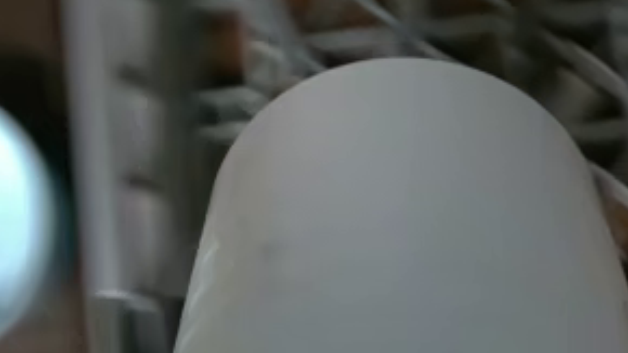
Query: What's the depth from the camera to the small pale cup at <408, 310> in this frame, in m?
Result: ~0.072 m
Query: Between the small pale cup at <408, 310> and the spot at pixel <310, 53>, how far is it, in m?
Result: ~0.263 m
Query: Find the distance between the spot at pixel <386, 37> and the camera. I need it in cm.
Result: ~31.9 cm
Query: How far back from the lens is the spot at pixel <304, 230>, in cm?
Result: ~8.3 cm
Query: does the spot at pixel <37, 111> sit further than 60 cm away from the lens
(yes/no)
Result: No
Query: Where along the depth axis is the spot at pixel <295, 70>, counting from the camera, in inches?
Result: ~12.8 in
